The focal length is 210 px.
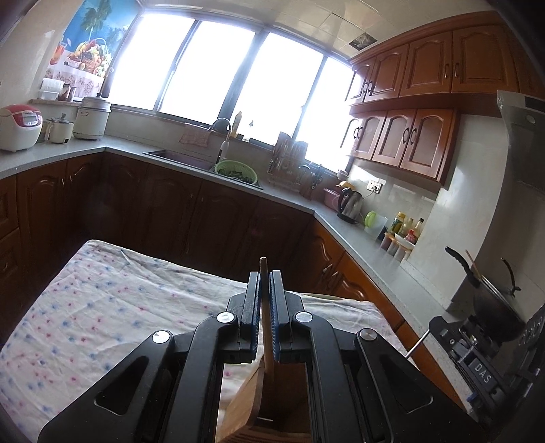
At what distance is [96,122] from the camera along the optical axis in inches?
38.52

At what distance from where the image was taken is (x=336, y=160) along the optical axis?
196.4 cm

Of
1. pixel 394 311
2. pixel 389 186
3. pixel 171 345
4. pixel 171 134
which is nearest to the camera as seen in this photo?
pixel 171 345

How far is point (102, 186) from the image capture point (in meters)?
1.080

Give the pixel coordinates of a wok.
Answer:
(494,300)

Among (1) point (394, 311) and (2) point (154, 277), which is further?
(1) point (394, 311)

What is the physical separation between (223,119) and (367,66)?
1344mm

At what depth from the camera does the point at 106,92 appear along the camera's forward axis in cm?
135.2

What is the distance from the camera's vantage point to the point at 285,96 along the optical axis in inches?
67.48

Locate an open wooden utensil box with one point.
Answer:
(245, 402)

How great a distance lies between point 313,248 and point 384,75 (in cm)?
134.3

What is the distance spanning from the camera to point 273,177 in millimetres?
1610

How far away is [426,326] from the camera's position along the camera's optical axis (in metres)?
0.418

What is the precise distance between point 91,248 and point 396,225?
1.479 meters

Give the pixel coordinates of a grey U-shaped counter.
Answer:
(368, 252)

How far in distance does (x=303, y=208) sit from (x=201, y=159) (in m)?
0.910

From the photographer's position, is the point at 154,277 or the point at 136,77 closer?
the point at 154,277

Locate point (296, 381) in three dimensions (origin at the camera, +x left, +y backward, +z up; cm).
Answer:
(-3.1, -14.8, -14.2)

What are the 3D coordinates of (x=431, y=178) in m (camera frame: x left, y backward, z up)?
(-0.823, -0.764, 0.219)

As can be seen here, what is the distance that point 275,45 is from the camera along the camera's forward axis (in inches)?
59.05

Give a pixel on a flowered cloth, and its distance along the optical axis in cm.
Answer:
[112, 307], 25.4 cm
